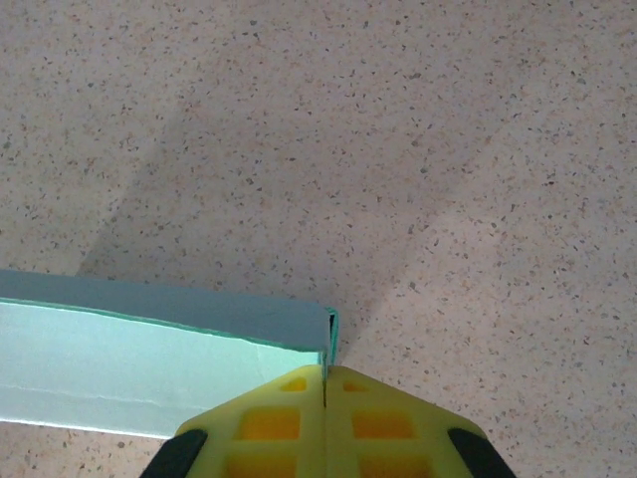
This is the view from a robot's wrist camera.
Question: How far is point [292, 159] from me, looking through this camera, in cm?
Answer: 23.3 centimetres or so.

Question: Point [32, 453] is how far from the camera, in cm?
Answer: Somewhere near 21.0 centimetres.

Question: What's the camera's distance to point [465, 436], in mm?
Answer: About 61 millimetres from the camera.

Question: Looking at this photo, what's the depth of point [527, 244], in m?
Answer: Its depth is about 0.222 metres.

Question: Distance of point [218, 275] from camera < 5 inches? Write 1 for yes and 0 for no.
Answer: 0

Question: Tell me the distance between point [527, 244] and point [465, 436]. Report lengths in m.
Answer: My estimate is 0.190 metres.

